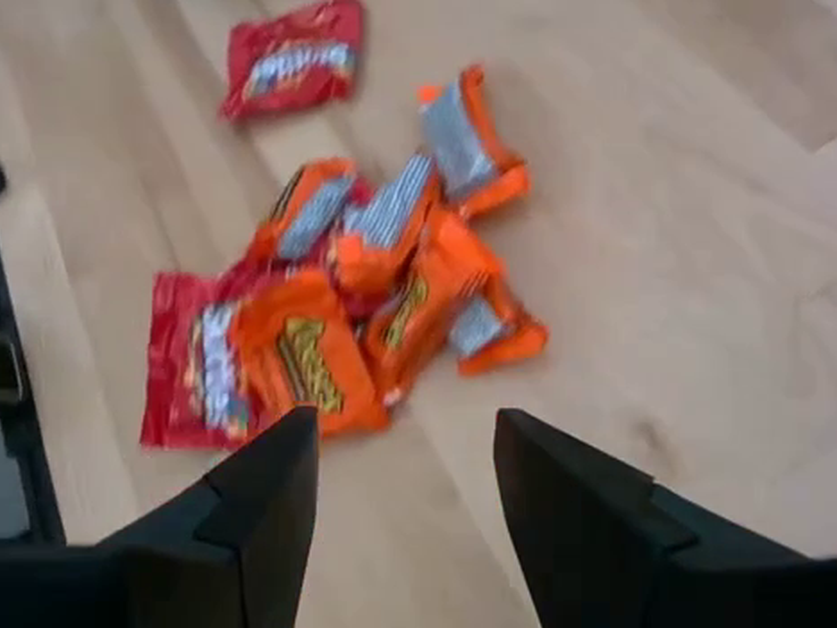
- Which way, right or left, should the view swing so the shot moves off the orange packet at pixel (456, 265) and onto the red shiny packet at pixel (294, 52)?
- left
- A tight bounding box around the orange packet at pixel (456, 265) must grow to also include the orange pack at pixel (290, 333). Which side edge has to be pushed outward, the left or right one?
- left
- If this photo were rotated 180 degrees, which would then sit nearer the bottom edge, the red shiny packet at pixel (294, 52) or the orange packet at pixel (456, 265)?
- the red shiny packet
